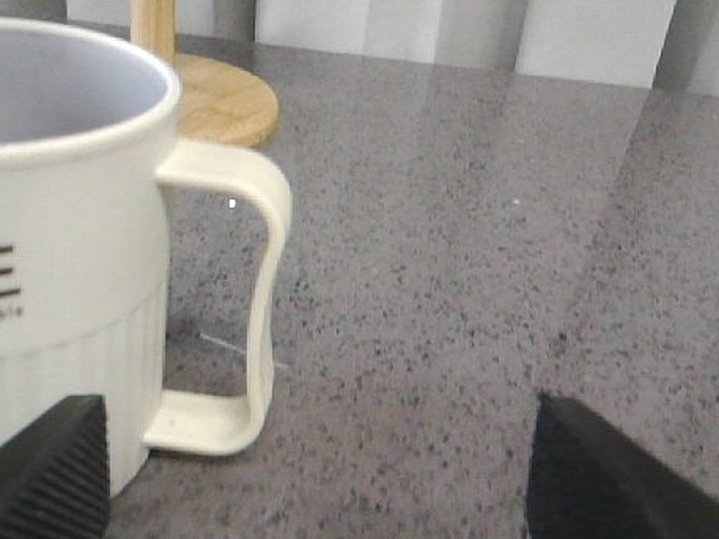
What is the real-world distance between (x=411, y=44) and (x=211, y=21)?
0.462 feet

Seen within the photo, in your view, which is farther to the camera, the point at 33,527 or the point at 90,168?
the point at 90,168

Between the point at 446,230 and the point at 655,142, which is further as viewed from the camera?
the point at 655,142

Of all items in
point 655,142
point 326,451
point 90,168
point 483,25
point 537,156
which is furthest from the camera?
point 483,25

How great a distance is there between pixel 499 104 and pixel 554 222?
15.1 cm

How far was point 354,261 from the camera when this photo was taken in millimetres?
301

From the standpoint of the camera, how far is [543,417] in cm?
11.4

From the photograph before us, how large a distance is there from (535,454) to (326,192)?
246mm

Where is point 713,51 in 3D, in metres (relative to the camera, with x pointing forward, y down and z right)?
(0.547, -0.150, 0.241)

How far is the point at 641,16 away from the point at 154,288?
17.87 inches

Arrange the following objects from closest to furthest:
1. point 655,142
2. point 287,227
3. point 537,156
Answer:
1. point 287,227
2. point 537,156
3. point 655,142

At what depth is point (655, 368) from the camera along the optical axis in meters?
0.269

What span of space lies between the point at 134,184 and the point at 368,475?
10.4 cm

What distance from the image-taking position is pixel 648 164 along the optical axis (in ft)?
1.406

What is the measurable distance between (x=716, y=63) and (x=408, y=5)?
21.7 cm

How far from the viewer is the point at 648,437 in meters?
0.238

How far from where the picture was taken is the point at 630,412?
247 millimetres

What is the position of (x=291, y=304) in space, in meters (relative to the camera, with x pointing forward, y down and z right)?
(0.270, 0.012, -0.024)

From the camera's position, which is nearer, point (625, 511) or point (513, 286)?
point (625, 511)

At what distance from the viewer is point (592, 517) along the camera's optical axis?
97 mm

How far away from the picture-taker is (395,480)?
0.681 feet

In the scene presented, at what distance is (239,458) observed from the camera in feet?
0.673

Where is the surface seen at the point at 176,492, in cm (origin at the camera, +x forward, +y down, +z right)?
(19.3, 5.6, -4.6)
